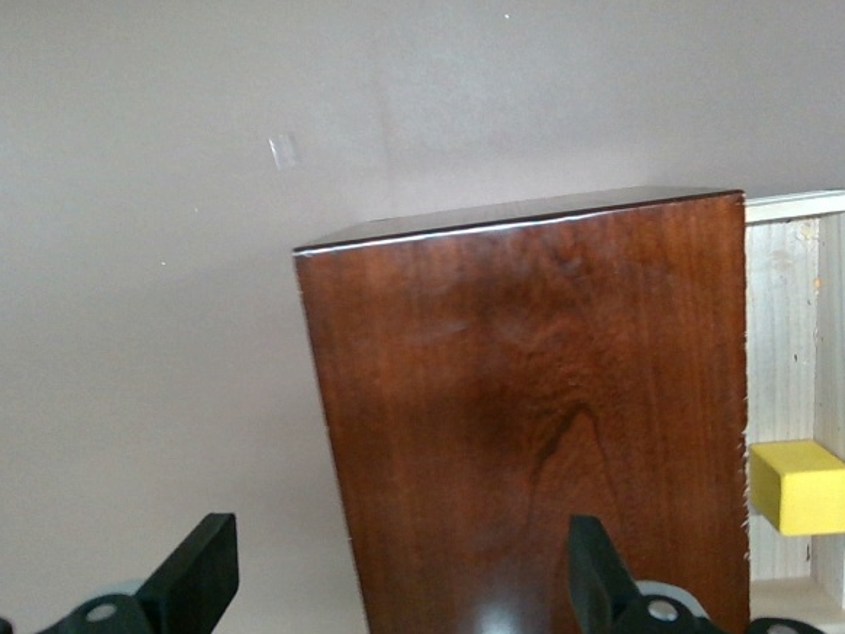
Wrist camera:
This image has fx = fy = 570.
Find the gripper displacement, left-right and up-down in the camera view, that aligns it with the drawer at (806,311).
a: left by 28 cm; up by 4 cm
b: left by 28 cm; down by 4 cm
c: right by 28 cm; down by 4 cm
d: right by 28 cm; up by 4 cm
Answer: d: right by 28 cm; up by 4 cm
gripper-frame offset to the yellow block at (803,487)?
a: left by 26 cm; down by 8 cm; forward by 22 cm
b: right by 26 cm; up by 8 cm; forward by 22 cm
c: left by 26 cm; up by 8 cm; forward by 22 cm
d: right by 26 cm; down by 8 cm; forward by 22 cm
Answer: d: right by 26 cm; down by 8 cm; forward by 22 cm
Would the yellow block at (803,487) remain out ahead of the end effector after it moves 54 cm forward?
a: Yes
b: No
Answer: b: No
